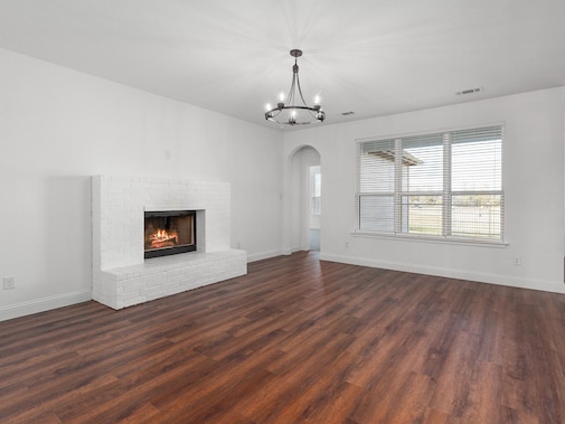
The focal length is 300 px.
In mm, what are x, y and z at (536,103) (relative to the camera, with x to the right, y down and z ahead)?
(3794, -1618, 4126)

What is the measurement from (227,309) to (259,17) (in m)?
3.13

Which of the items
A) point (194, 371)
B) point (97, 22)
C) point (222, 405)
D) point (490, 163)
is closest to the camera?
point (222, 405)

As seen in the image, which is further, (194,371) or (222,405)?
(194,371)

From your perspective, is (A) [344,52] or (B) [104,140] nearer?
(A) [344,52]

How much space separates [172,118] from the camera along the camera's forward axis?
5133 millimetres

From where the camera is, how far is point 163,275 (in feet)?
14.1

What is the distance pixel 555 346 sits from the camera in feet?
8.40

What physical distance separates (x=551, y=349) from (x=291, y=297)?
9.15 feet

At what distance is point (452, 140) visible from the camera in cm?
496

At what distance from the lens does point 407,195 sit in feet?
18.1

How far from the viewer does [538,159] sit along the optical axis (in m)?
4.15

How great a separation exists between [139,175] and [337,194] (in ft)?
12.1

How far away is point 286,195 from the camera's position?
728 cm

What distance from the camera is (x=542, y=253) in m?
4.15

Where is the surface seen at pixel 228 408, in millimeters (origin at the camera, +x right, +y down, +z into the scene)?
(-329, 1250, 1981)

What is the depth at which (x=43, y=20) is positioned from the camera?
9.76 feet

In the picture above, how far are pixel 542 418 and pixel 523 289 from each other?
324 cm

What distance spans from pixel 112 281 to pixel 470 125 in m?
5.73

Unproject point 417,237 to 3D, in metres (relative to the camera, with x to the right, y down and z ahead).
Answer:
(2.49, 0.47, 5.31)

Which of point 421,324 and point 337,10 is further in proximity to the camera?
point 421,324

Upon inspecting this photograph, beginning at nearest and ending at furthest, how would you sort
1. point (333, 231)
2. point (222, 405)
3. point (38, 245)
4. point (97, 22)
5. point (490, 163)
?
point (222, 405) < point (97, 22) < point (38, 245) < point (490, 163) < point (333, 231)

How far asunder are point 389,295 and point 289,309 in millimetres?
1465
